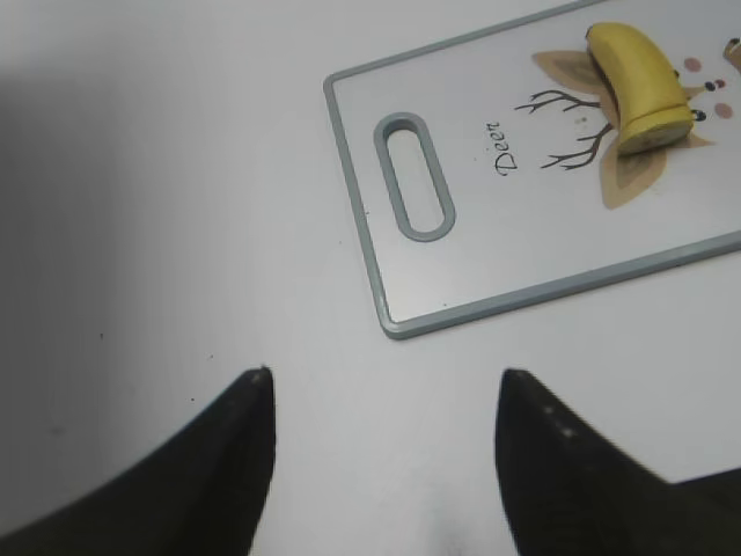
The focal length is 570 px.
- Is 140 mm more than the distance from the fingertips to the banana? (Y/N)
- N.
